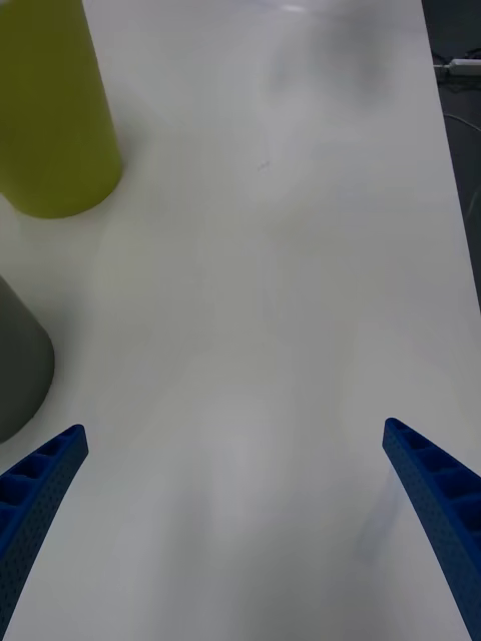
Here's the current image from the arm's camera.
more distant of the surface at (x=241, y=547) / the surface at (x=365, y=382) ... surface at (x=365, y=382)
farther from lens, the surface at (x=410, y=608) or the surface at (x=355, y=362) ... surface at (x=355, y=362)
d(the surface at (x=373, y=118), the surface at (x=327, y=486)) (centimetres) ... 49
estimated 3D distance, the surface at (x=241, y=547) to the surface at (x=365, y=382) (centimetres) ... 18
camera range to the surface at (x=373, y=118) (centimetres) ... 55
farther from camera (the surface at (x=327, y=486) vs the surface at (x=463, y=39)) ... surface at (x=463, y=39)
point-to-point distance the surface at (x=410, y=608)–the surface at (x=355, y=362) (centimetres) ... 20
